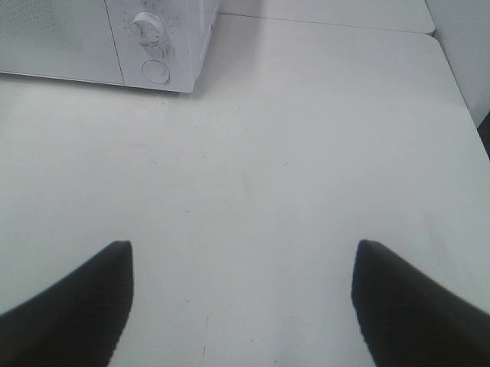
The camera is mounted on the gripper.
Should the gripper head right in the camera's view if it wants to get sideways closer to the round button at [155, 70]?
no
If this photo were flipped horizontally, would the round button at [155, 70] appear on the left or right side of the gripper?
right
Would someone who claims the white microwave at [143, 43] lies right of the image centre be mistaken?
yes
